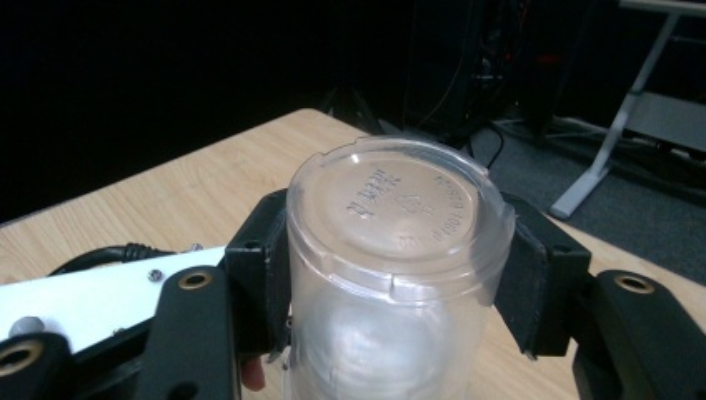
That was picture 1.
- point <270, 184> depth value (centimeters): 49.2
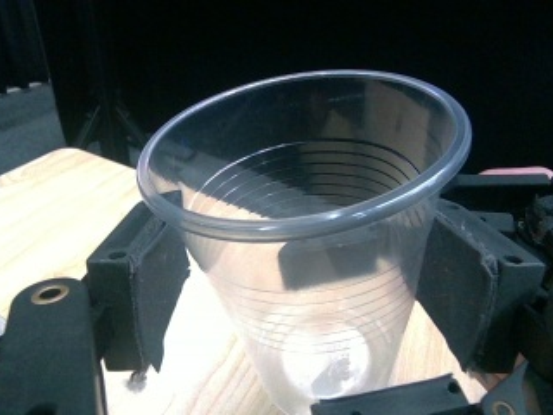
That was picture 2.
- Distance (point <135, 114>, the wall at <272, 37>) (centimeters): 65.5
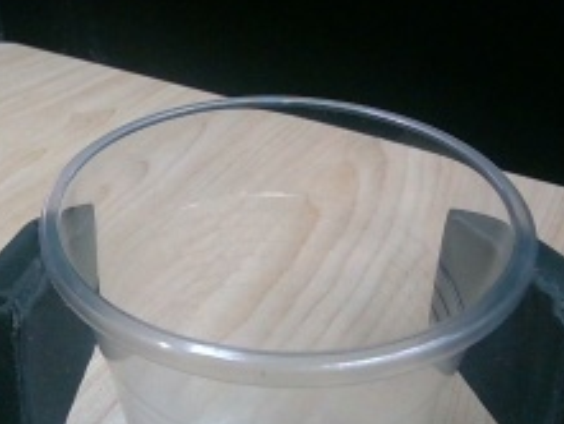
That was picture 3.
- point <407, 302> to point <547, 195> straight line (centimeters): 25.7
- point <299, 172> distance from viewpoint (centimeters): 10.5
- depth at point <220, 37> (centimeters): 93.2
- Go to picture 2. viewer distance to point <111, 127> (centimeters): 137.2
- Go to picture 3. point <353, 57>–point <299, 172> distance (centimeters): 69.1
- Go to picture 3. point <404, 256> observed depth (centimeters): 9.7
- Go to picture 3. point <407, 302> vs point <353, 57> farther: point <353, 57>
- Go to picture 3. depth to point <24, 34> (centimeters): 135.4
